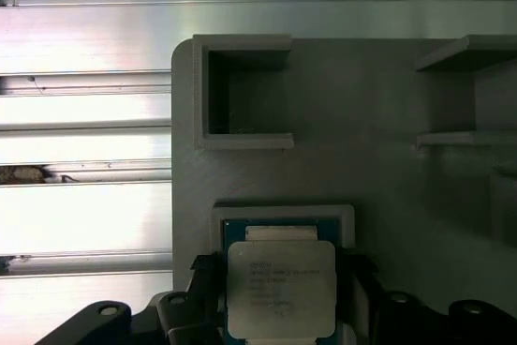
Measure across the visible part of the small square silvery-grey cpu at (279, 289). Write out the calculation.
True size ≈ 4.1 cm
Edge pixels: (226, 290), (335, 289)
Size in the image = √((335 − 226)² + (290 − 289)²) = 109 px
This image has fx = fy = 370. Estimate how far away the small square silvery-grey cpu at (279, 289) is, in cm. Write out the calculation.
Distance = focal length × true size / size in the image = 370 × 4.1 / 109 = 13.9 cm
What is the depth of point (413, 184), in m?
0.163
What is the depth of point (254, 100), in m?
0.162
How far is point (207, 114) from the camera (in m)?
0.123
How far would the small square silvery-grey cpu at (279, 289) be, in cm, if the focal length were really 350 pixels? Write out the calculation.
Distance = focal length × true size / size in the image = 350 × 4.1 / 109 = 13.2 cm
